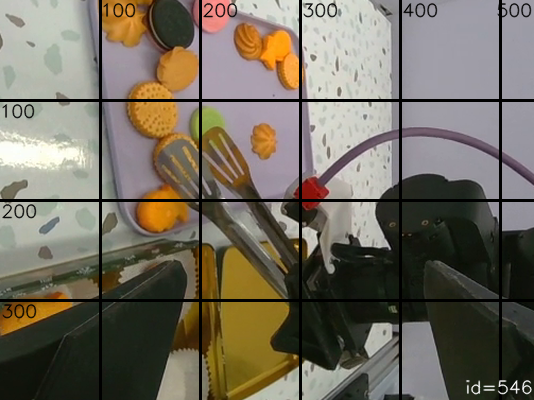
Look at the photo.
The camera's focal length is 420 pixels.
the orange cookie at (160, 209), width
Around 1.8 in, I'd say.
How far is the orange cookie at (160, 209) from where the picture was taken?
Roughly 14.1 in from the viewpoint.
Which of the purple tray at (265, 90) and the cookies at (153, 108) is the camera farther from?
The purple tray is further.
